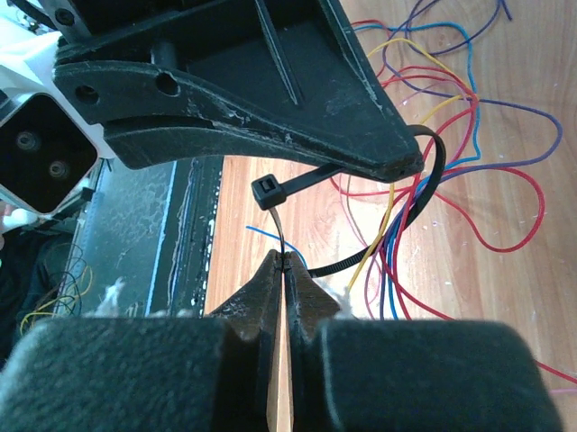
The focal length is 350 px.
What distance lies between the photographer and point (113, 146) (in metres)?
0.142

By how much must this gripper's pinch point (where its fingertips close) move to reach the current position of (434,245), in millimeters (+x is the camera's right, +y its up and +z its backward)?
(102, -1, -77)

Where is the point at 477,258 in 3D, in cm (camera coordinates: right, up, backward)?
(11.3, -2.7, -20.6)

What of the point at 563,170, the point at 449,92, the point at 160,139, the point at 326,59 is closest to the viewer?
the point at 326,59

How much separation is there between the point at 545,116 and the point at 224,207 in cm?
30.7

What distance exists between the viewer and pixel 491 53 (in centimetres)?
23.7

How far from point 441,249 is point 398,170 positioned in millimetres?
148

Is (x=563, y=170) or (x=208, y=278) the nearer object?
(x=563, y=170)

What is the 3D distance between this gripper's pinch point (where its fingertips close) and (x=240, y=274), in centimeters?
21.2

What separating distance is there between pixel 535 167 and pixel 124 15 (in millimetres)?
219

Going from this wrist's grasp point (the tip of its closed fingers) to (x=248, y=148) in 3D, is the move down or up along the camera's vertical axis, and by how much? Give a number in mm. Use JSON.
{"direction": "up", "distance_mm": 43}

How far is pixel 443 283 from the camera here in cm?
21.6

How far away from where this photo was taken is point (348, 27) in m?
0.109

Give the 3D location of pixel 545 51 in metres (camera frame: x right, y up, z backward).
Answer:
(0.160, 0.100, -0.213)

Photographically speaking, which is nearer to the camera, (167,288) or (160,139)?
(160,139)

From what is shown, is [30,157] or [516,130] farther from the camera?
[516,130]

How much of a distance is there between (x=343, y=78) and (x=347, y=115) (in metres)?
0.015

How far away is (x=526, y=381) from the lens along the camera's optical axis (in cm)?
3.1

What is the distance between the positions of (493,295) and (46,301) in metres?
0.929

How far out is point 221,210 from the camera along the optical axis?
0.411 m

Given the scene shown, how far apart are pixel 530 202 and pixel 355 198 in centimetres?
11.8

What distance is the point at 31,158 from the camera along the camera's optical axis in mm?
148

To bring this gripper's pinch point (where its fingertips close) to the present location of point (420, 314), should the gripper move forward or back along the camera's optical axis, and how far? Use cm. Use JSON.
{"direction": "forward", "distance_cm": 7.1}

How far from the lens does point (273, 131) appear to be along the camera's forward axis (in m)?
0.106

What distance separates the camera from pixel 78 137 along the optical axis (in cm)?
16.3

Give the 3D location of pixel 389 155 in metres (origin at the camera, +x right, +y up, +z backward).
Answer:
(0.027, 0.015, -0.092)

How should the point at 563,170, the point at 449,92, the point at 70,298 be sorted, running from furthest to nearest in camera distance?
the point at 70,298, the point at 449,92, the point at 563,170
